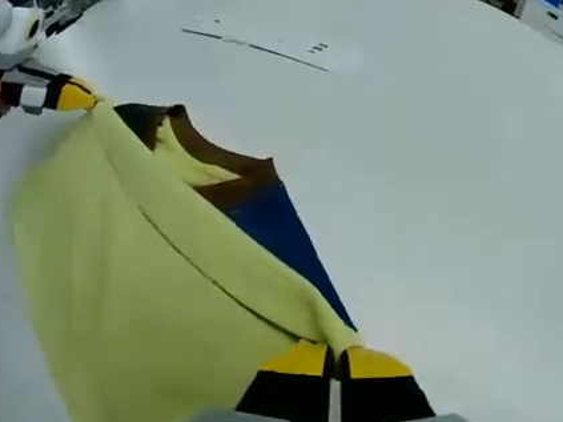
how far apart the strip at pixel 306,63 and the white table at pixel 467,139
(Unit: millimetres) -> Roughly 173 mm.
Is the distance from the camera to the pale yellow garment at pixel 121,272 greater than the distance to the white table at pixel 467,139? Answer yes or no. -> no
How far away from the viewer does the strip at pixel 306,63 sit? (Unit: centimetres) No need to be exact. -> Approximately 26 cm.
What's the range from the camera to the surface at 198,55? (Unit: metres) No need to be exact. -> The camera is 0.30 m from the surface at 198,55.
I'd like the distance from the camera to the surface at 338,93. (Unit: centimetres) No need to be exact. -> It's about 22 cm away.
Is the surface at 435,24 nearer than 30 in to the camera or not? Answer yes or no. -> yes
